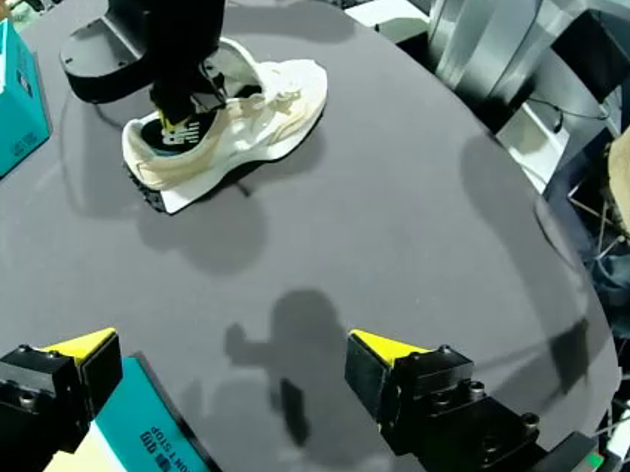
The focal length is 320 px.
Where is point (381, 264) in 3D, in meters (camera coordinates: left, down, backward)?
(-0.079, 0.034, -0.368)

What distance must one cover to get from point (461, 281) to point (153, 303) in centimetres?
37.8

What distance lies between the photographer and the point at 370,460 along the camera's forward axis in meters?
0.295

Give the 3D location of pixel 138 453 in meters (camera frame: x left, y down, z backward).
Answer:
(0.130, 0.182, -0.181)

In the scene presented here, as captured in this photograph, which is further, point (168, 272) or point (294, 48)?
point (294, 48)

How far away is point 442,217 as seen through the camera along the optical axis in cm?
39.6

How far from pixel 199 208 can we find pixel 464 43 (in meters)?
0.731

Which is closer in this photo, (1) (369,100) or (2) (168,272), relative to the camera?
(2) (168,272)

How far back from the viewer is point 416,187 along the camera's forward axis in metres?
0.405

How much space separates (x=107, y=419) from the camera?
0.176 meters

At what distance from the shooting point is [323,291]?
35.1cm

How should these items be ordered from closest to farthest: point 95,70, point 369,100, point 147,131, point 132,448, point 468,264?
point 95,70 → point 132,448 → point 147,131 → point 468,264 → point 369,100

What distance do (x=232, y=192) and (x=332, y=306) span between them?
182mm

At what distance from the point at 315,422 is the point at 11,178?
0.597 meters

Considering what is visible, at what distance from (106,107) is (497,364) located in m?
0.699

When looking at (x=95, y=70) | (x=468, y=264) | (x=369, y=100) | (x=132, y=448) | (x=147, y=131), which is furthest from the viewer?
(x=369, y=100)

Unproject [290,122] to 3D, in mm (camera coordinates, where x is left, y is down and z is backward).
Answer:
(26, -138, -365)

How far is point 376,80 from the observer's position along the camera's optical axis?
46.0 centimetres

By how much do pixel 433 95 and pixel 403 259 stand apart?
289mm

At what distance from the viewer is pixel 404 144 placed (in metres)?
0.425

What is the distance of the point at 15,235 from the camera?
1.029 ft

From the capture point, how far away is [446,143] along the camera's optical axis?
436mm
